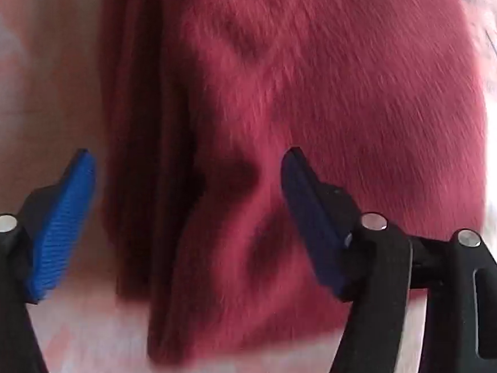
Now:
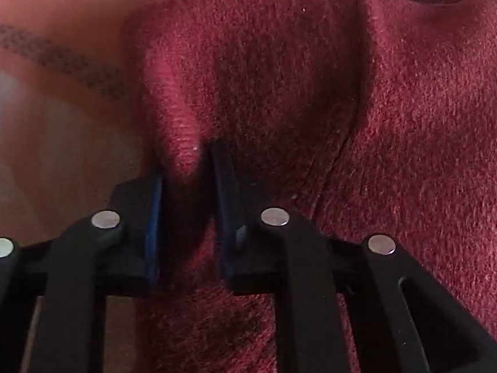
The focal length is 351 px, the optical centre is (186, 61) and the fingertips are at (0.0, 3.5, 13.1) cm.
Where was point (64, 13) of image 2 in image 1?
out of view
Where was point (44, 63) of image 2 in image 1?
out of view
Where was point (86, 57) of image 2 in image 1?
out of view
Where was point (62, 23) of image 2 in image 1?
out of view
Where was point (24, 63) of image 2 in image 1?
out of view
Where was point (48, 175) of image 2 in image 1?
[34, 16]
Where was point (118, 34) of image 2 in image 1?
out of view
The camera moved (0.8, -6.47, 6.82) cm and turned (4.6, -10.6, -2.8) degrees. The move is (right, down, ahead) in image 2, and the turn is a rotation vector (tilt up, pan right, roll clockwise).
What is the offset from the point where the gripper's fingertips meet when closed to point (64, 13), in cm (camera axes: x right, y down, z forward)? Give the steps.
In image 1: out of view, so can't triangulate
Depth ≈ 17.7 cm
Right of the camera ≈ -6.5 cm
Down from the camera ≈ -2.6 cm
Offset = (right, down, depth) − fingertips = (-6.5, -2.6, 17.7) − (0.0, 3.5, 13.1) = (-6.5, -6.1, 4.6) cm
If I closed now, would that point be between the fingertips? no
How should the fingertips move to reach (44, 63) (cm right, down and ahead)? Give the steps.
In image 1: out of view, so can't triangulate
Depth ≈ 16.4 cm
Right of the camera ≈ -7.0 cm
Down from the camera ≈ 0.1 cm
Offset = (right, down, depth) − fingertips = (-7.0, 0.1, 16.4) − (0.0, 3.5, 13.1) = (-7.0, -3.4, 3.3) cm
If I closed now, would that point be between the fingertips? no
